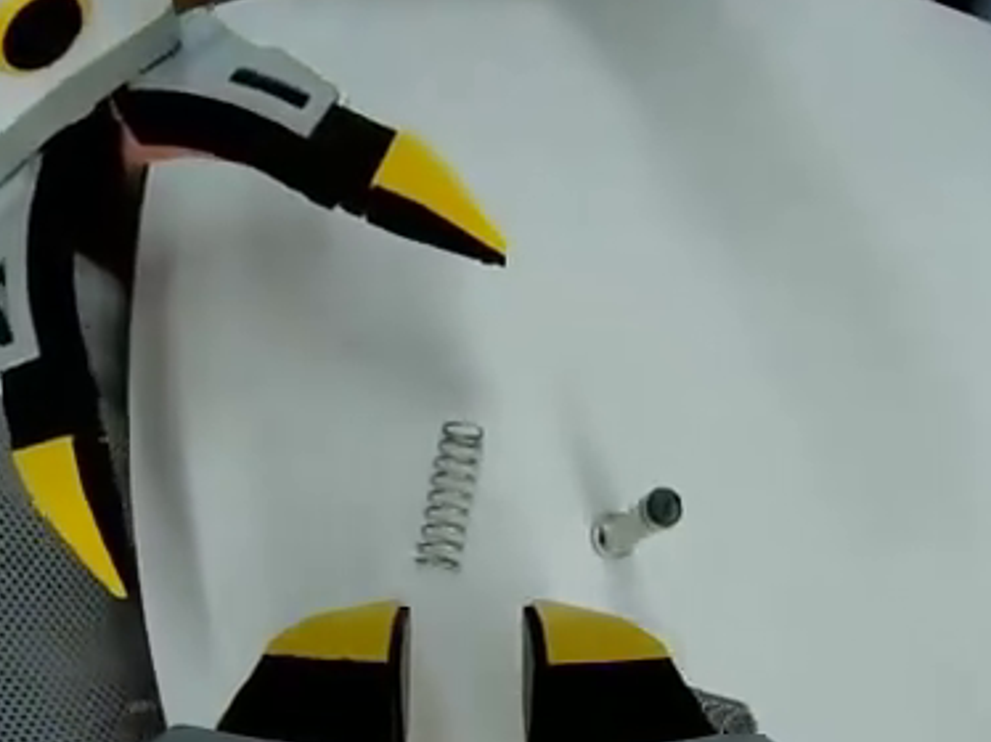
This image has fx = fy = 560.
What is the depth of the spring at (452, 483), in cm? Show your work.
Physical span ≈ 5.5 cm
Edge pixels: (436, 568), (464, 423)
Apparent span = sqrt((464 - 436)^2 + (568 - 423)^2) = 148 px
Distance from the camera = focal length * physical span / apparent span = 560 * 5.5 / 148 = 20.8 cm
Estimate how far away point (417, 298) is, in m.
0.24
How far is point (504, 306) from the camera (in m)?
0.23
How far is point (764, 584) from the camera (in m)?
0.18
